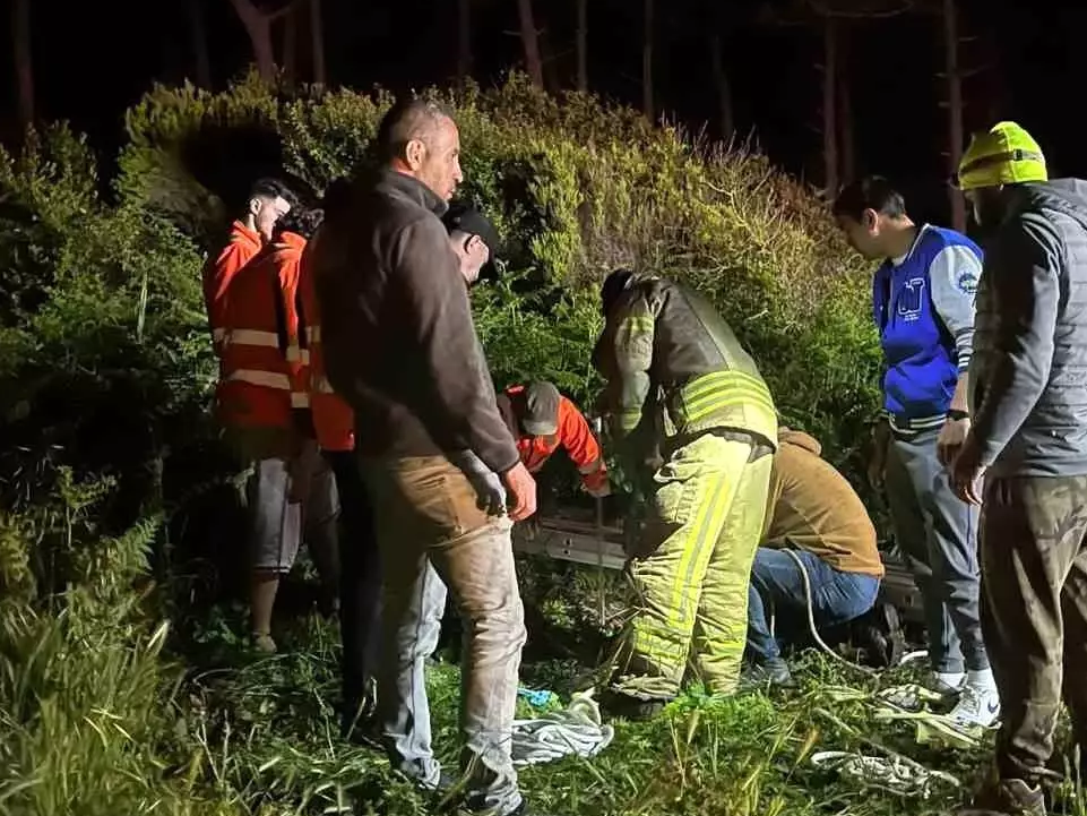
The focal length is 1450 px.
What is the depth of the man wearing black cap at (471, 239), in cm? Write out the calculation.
Edge pixels: (449, 206), (477, 281)
Actual size: about 25.9 cm
Size in pixels = sqrt((477 - 449)^2 + (281 - 206)^2) = 80 px
Distance from the camera = focal length * actual size / size in pixels = 1450 * 25.9 / 80 = 469.4 cm
